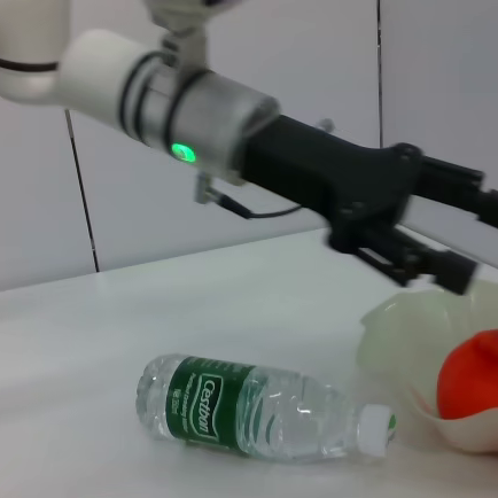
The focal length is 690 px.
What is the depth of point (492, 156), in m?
0.739
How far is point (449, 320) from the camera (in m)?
0.576
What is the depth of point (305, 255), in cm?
87.0
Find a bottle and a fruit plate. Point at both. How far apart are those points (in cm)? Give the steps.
Bottle: pixel (269, 413), depth ~ 45.7 cm
Fruit plate: pixel (414, 329), depth ~ 56.5 cm
Gap in the image plane ~ 13.0 cm
Depth gap = 56.5 - 45.7 = 10.8 cm
Straight-line distance = sqrt(gap in the image plane**2 + depth gap**2) = sqrt(13.0**2 + 10.8**2) = 16.9 cm
